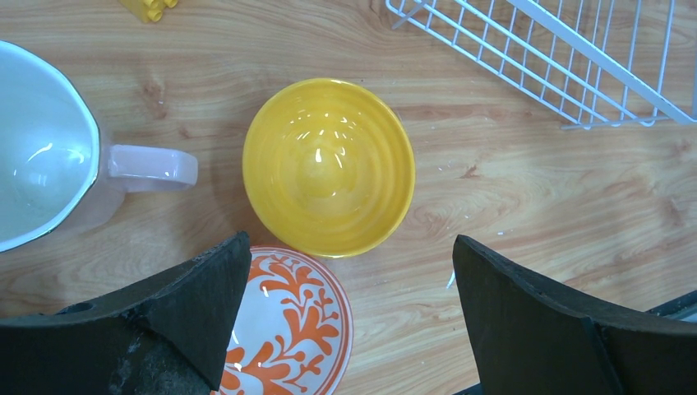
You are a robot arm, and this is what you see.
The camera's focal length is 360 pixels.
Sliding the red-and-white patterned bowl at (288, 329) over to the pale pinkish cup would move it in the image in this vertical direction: up.
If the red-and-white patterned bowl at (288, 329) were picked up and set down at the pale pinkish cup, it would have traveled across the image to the left.
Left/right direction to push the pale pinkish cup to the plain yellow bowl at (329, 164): right.
